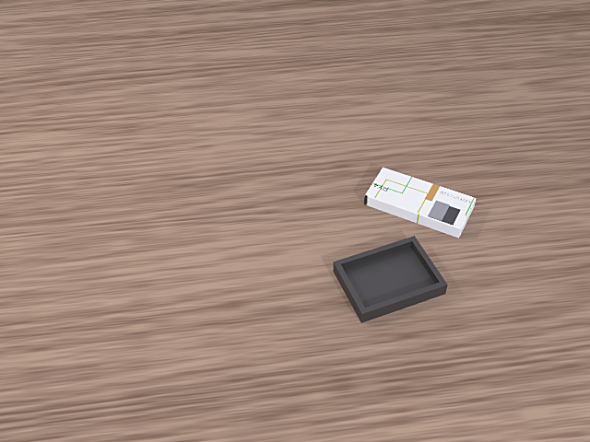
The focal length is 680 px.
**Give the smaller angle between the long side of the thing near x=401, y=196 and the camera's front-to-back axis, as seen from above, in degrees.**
61°.

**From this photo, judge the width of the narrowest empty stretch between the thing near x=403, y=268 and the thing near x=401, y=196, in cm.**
2.9 centimeters.

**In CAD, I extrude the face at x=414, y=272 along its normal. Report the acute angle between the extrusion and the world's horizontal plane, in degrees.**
90°.

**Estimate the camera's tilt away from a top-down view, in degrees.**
42°.

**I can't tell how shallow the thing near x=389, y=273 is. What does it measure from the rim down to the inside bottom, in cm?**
0.9 centimeters.

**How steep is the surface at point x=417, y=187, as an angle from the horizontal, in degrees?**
0°.

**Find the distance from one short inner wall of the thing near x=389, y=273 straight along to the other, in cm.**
7.5 centimeters.

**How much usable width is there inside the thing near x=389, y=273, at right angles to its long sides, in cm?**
5.3 centimeters.

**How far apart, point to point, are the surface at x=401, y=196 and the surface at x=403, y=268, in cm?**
8.7 centimeters.

